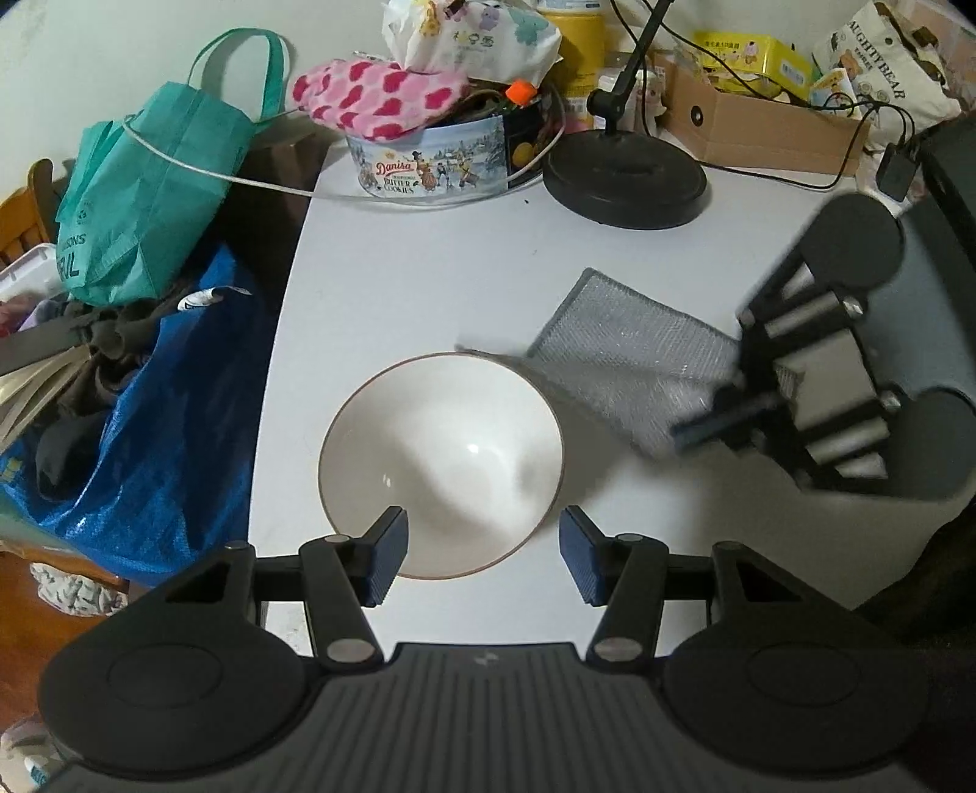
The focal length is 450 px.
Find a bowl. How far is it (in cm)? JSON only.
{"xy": [440, 463], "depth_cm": 25.7}
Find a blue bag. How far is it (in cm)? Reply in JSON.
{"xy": [153, 427], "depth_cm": 31.9}
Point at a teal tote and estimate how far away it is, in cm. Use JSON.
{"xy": [146, 202], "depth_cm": 33.7}
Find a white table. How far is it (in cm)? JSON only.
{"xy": [427, 274], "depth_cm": 36.3}
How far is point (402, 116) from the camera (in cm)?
33.4
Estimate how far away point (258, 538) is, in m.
0.255
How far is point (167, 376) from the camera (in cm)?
32.7
